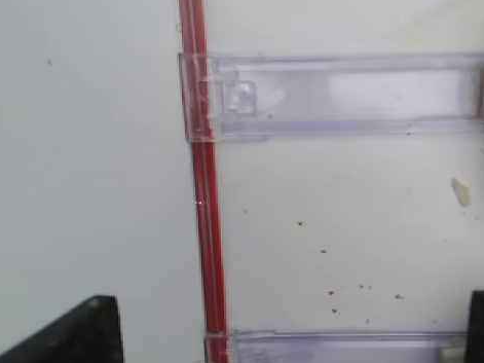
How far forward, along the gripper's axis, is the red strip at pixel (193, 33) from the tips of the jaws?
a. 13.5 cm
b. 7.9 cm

a.

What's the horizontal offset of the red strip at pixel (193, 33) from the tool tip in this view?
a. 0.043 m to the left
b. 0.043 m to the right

a.

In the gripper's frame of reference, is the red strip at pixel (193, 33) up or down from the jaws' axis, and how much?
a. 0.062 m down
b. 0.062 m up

b.

